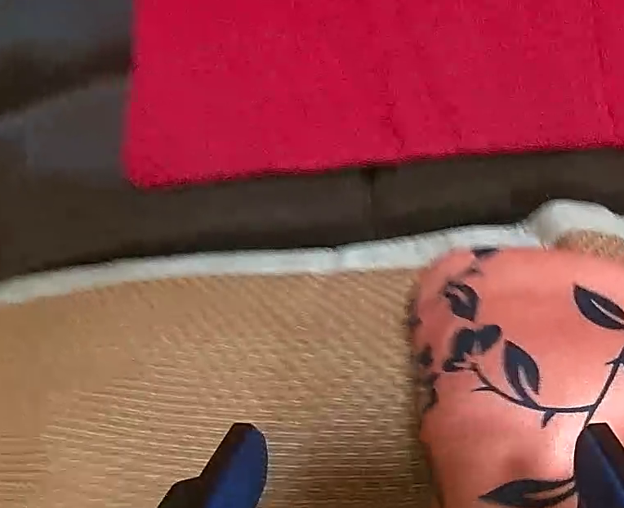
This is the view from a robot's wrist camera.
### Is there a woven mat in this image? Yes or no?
yes

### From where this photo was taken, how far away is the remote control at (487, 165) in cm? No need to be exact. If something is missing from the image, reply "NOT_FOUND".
NOT_FOUND

